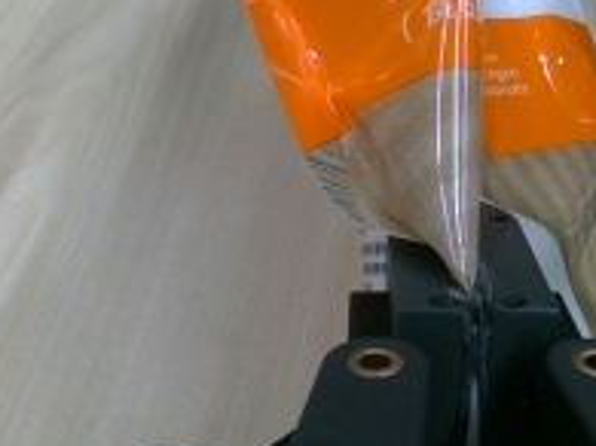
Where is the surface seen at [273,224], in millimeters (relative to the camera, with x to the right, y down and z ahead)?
(-7, 0, 207)

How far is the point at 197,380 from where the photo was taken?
180 millimetres

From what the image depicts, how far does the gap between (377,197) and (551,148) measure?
4.5 centimetres

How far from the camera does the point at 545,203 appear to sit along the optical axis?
0.13m

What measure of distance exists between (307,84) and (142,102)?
0.14 metres

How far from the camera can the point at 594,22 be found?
0.840ft

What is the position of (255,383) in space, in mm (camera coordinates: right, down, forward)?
(-11, 42, 178)

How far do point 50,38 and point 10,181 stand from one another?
0.225ft

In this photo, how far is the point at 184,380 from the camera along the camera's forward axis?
0.590 feet

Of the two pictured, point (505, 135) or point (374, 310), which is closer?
point (374, 310)

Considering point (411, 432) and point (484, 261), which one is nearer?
point (411, 432)

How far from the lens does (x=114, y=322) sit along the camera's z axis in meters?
0.19

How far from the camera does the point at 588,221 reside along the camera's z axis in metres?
0.13

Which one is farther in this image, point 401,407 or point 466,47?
point 466,47

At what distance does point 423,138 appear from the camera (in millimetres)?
99

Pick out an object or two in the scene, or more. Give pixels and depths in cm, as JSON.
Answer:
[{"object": "bag", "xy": [398, 32], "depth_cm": 10.6}]

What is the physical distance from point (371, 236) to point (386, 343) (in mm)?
33

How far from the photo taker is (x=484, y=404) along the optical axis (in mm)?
80
